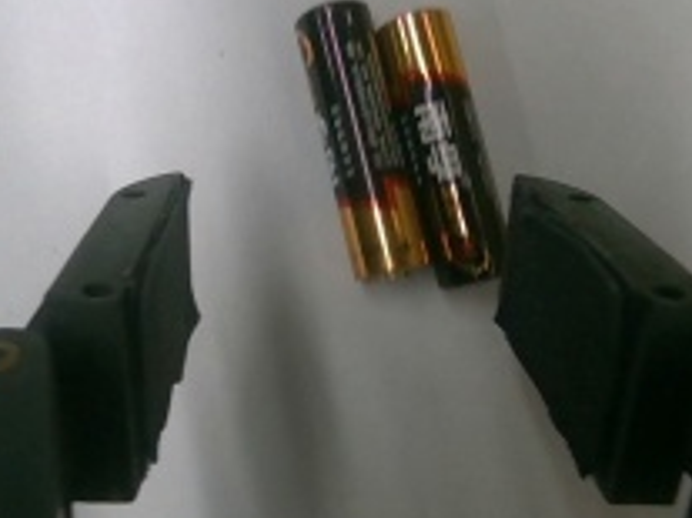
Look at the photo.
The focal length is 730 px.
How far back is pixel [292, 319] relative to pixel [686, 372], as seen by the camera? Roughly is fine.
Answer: The depth gap between pixel [686, 372] and the farther pixel [292, 319] is 6 centimeters.
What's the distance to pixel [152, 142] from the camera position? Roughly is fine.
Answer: From the viewpoint of this photo, pixel [152, 142] is 13 centimeters away.
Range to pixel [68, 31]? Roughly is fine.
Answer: The distance from the camera to pixel [68, 31] is 13 centimeters.
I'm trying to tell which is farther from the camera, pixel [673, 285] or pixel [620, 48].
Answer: Between pixel [673, 285] and pixel [620, 48], the greater distance from the camera belongs to pixel [620, 48].
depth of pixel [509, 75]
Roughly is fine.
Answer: In this image, the depth of pixel [509, 75] is roughly 14 centimeters.
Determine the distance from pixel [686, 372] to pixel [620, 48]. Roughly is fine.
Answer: Pixel [686, 372] and pixel [620, 48] sit about 9 centimeters from each other.
